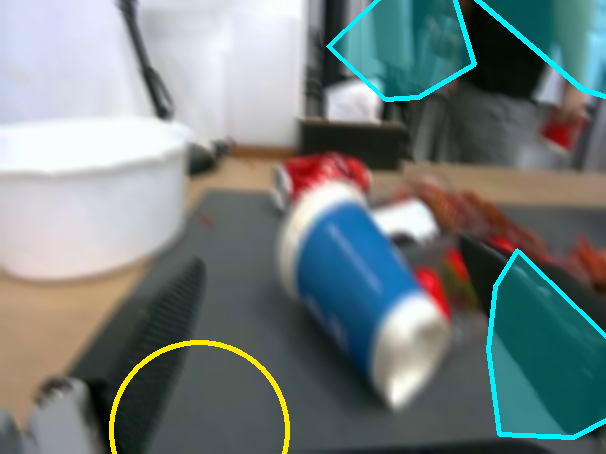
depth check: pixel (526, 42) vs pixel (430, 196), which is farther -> pixel (526, 42)
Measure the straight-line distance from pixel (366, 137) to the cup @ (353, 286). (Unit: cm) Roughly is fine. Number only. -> 50
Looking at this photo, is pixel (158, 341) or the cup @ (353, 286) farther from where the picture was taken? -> cup @ (353, 286)
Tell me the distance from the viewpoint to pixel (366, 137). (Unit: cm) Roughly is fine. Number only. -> 65
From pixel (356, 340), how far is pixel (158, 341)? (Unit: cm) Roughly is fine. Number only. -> 14
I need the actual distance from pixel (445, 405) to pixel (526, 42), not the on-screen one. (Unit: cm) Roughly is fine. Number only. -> 120
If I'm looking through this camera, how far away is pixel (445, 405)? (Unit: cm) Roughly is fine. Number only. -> 20
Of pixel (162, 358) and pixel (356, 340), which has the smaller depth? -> pixel (162, 358)
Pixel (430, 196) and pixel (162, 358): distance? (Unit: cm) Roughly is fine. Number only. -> 41
